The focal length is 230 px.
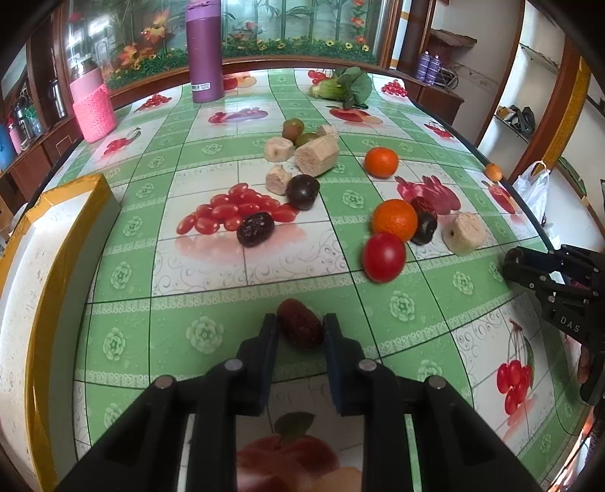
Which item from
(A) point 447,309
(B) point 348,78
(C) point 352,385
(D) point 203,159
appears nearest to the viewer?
(C) point 352,385

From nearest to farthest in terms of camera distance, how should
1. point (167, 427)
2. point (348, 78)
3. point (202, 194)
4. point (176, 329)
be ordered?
point (167, 427)
point (176, 329)
point (202, 194)
point (348, 78)

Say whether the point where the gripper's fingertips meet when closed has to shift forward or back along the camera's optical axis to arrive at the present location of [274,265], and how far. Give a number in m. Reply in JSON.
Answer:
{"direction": "forward", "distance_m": 0.021}

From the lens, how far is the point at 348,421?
0.10 metres

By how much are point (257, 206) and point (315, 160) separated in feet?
0.21

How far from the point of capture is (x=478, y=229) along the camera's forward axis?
154 mm

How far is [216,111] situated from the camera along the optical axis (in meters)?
0.30

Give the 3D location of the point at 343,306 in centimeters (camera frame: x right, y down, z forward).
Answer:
(2.7, 2.8, 13.9)

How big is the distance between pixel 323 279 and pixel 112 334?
5.88 inches

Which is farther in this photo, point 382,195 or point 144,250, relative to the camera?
point 382,195

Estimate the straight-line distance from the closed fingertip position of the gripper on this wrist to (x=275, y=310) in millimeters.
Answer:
15

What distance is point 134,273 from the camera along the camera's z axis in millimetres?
137

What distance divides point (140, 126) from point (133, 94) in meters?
0.92

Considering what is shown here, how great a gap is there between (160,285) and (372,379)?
0.14m

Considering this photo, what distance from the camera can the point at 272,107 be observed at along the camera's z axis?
0.31 m

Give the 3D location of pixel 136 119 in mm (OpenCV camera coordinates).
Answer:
(-318, -276, 307)

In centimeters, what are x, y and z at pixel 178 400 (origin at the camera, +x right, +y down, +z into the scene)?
(-4.1, 4.8, 6.1)

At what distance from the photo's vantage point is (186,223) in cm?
16.5

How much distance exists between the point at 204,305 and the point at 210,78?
1.309ft

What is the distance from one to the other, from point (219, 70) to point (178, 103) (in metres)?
0.11

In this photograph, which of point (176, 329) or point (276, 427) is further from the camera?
point (176, 329)

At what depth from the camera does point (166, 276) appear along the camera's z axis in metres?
0.14

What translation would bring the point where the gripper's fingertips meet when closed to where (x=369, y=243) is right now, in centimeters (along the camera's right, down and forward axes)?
(4.4, -4.5, 1.0)

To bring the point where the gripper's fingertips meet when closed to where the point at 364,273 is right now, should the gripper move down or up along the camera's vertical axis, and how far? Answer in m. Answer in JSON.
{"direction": "up", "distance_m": 0.026}

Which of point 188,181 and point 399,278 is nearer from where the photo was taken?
point 399,278

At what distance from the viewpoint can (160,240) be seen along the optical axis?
0.506 ft

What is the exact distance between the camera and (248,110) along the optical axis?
298 mm
